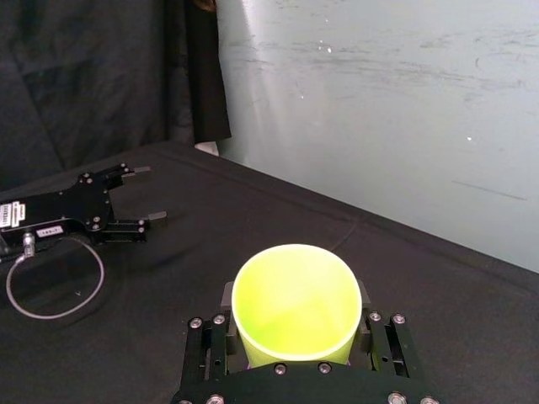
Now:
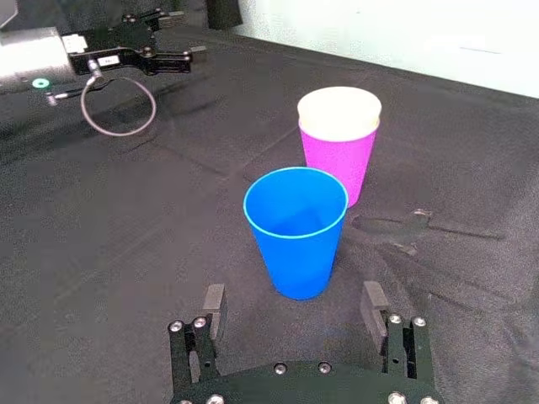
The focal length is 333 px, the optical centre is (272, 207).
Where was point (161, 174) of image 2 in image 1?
[90, 375]
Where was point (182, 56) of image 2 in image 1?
[136, 227]
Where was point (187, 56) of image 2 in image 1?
[142, 227]
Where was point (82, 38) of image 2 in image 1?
[24, 206]
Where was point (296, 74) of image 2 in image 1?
[276, 219]
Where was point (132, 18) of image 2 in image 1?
[90, 179]
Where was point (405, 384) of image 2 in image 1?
on the gripper
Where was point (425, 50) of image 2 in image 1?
[417, 179]
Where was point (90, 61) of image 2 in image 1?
[26, 234]
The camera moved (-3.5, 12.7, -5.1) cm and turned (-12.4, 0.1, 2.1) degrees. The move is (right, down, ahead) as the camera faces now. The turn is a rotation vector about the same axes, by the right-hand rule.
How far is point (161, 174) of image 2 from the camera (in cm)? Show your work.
In image 1: (90, 375)
Lens distortion: small
Without the rotation = (90, 375) rotated by (12.4, -0.1, -2.1) degrees = (108, 298)
Disparity in y = 298 - 174 = 124 px
Pixels from centre = 298 - 207 = 91 px
Depth = (focal length × move down - pixels from centre × move ahead) / disparity = (333 × 12.7 - 91 × (-5.1)) / 124 = (4229.1 - (-464.1)) / 124 = 4693.2 / 124 = 37.8 cm
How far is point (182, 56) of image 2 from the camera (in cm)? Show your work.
In image 1: (136, 227)
Lens distortion: small
Without the rotation = (136, 227) rotated by (12.4, -0.1, -2.1) degrees = (134, 160)
Disparity in y = 160 - 56 = 104 px
Pixels from centre = 160 - 207 = -47 px
Depth = (focal length × move down - pixels from centre × move ahead) / disparity = (333 × 12.7 - (-47) × (-5.1)) / 104 = (4229.1 - 239.7) / 104 = 3989.4 / 104 = 38.4 cm
